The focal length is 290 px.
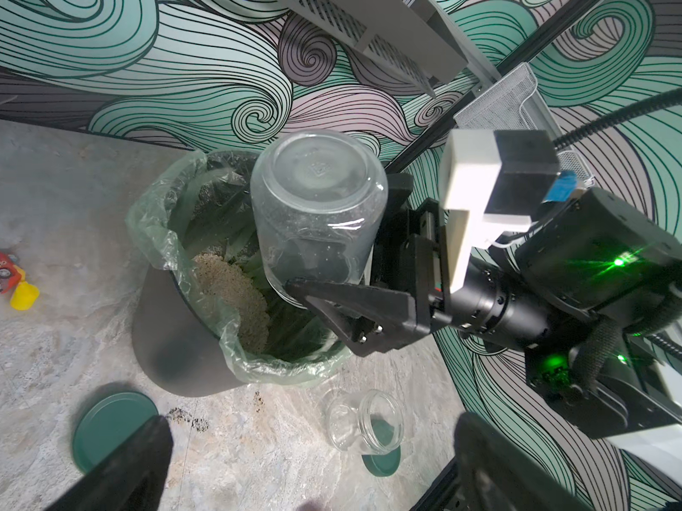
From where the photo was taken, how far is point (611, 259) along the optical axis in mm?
183

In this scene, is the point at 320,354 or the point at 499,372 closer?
the point at 320,354

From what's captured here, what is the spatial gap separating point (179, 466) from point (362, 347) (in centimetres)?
30.5

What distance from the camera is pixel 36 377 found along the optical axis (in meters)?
0.276

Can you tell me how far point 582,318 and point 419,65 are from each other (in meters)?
0.343

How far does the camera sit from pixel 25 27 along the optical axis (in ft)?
1.033

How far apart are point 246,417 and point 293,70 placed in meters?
0.546

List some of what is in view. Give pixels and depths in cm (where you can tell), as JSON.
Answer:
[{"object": "upturned jar", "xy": [318, 208], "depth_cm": 15.5}, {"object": "oatmeal", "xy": [232, 301]}]

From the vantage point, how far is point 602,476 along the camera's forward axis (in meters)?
0.637

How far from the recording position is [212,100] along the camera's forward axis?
495mm

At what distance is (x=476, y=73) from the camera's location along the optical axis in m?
0.664

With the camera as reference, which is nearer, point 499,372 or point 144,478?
point 144,478

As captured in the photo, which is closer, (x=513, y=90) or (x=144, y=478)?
(x=144, y=478)

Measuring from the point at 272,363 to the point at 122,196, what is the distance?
0.394 meters

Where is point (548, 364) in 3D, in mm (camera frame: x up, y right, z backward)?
(-78, 155, -232)

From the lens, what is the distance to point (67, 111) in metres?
0.402

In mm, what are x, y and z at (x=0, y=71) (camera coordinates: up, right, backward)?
(225, -442, -332)

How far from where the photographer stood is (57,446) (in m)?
0.267
